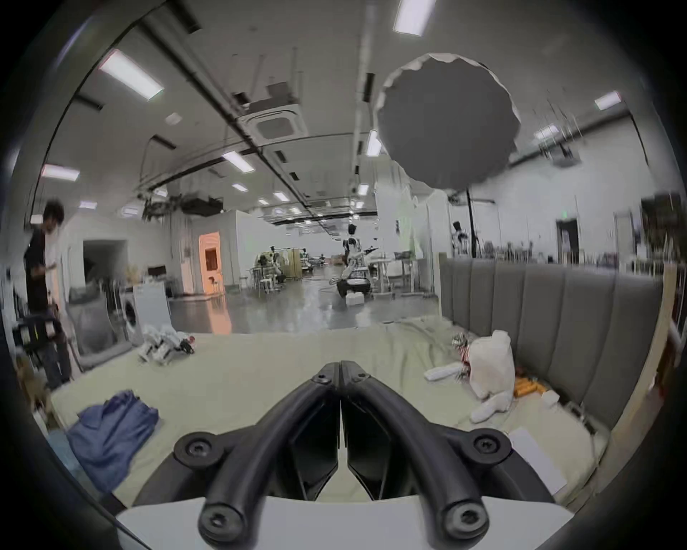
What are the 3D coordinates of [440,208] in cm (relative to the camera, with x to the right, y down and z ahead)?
(138.9, -96.0, 262.8)

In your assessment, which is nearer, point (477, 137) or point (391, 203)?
point (477, 137)

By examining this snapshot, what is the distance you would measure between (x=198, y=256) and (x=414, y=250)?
733.8 cm

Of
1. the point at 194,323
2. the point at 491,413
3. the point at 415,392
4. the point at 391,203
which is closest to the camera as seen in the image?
the point at 491,413

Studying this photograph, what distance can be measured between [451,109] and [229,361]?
1.700 metres

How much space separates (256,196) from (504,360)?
25.820ft

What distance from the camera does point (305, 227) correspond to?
22.422 ft

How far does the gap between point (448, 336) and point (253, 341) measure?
1.055m

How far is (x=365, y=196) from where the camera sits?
6.679 meters

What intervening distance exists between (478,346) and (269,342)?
1.011 metres

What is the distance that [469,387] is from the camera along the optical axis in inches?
18.90

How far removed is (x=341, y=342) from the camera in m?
0.987

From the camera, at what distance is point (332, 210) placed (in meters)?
6.848

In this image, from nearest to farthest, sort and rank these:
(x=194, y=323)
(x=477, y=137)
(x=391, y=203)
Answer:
(x=477, y=137)
(x=194, y=323)
(x=391, y=203)

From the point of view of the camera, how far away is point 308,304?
401.6 cm

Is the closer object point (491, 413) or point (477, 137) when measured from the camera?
point (491, 413)

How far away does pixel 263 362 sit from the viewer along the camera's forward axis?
833 mm

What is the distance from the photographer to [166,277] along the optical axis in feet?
18.280

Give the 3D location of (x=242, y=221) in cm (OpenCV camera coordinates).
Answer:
(-361.9, -191.6, 652.7)

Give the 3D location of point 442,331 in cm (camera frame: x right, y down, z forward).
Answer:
(48.0, 26.9, 89.3)

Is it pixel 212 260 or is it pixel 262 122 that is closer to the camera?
pixel 262 122

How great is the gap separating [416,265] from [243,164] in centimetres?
481.8

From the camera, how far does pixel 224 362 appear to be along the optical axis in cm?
83.2
